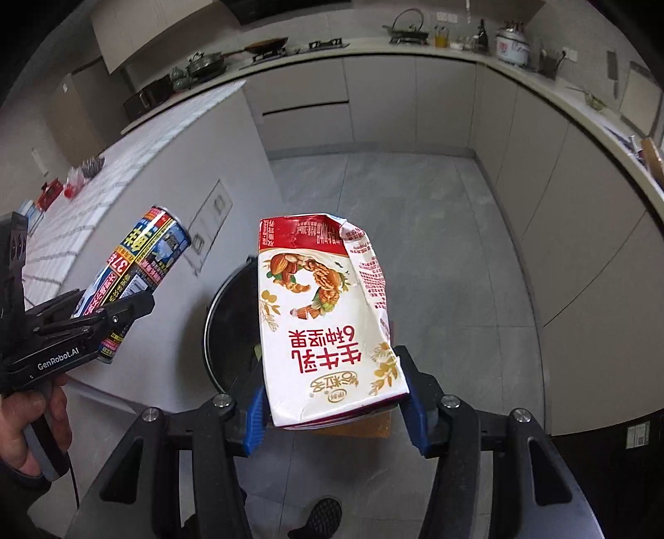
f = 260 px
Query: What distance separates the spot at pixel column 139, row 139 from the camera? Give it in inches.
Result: ~15 inches
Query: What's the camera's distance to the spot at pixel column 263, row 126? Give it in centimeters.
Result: ~156 centimeters
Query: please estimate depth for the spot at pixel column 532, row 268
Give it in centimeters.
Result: ~87 centimeters
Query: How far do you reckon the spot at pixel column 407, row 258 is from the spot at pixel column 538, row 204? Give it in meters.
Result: ~0.67 meters
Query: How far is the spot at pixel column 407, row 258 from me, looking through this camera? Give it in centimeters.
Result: ~115 centimeters
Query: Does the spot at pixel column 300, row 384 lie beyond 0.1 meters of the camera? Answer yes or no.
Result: no
